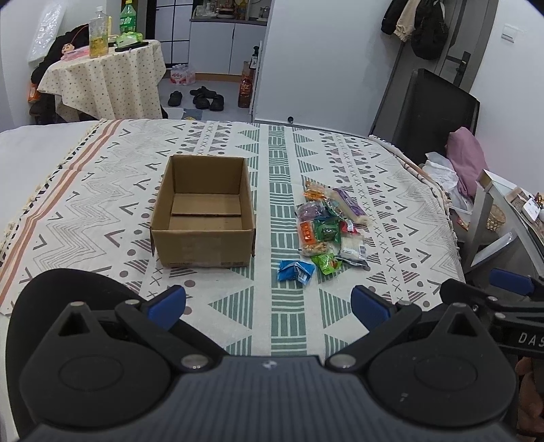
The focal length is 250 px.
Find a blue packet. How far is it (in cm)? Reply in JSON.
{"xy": [295, 270], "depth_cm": 41.7}
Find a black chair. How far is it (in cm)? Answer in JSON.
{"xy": [432, 108], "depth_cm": 74.8}
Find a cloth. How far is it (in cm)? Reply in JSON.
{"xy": [390, 190], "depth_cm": 66.5}
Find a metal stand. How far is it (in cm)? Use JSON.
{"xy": [486, 218], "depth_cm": 48.9}
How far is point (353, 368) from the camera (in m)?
0.06
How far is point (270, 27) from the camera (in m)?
1.25
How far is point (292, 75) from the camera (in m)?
1.51
